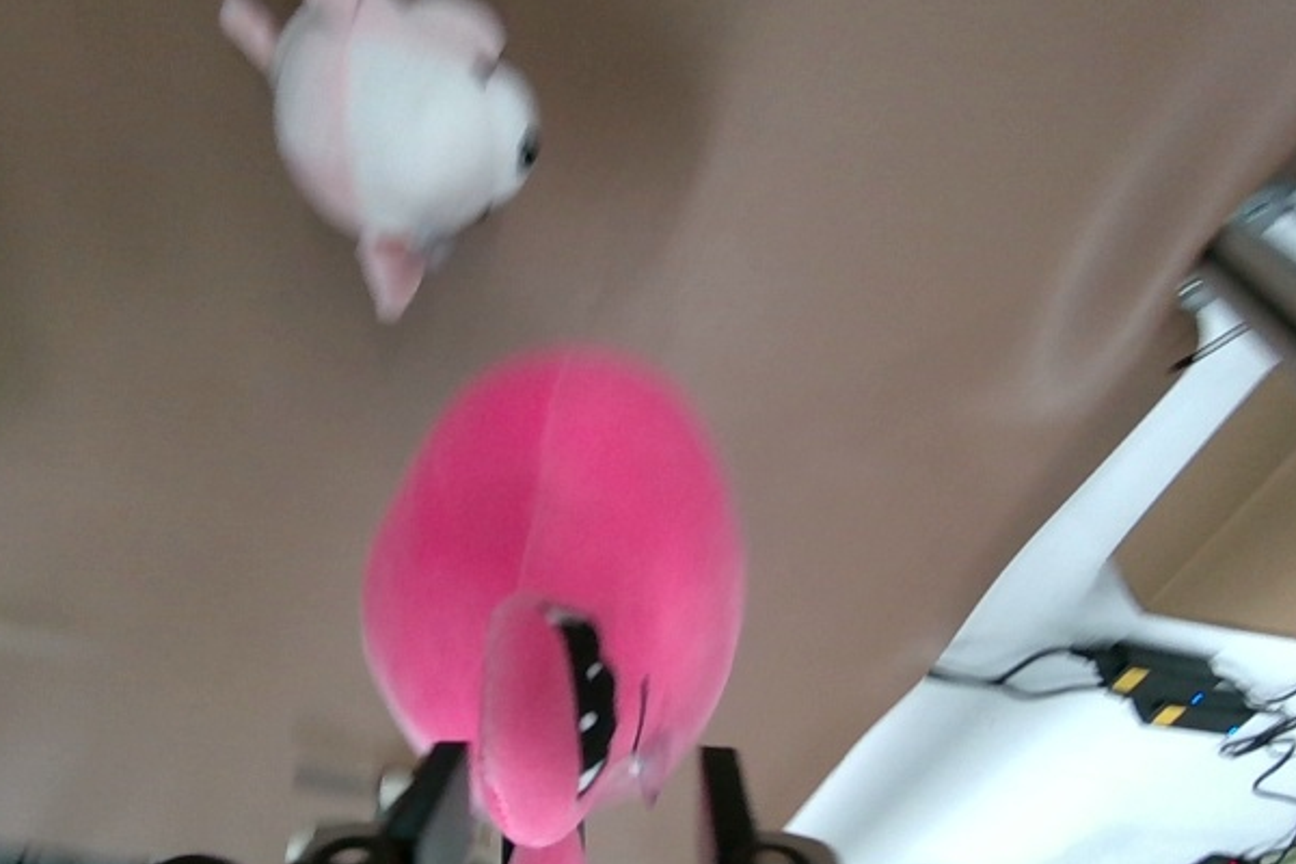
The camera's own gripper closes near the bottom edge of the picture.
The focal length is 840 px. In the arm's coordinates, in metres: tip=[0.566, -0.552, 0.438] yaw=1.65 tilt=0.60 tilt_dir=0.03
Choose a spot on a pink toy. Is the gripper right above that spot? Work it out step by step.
Pink toy: at (554, 582)
Spot straight below the gripper: (593, 688)
Error right in the image ≈ -0.012 m
Error up in the image ≈ 0.001 m
Image right, in the arm's axes = (cos(yaw), sin(yaw)) = (cos(1.65), sin(1.65)) = (-0.079, 0.997)
Image up, in the arm's axes = (-sin(yaw), cos(yaw)) = (-0.997, -0.079)
Move = error right * image right + error up * image up = -0.012 * (-0.079, 0.997) + 0.001 * (-0.997, -0.079) = (0.000, -0.012) m
New position = tip + move = (0.566, -0.552) + (0.000, -0.012) = (0.566, -0.564) m
Length of the move = sqrt(0.000^2 + (-0.012)^2) = 0.012 m
Lined up (within 0.02 m)? 0.012 < 0.02, so yes
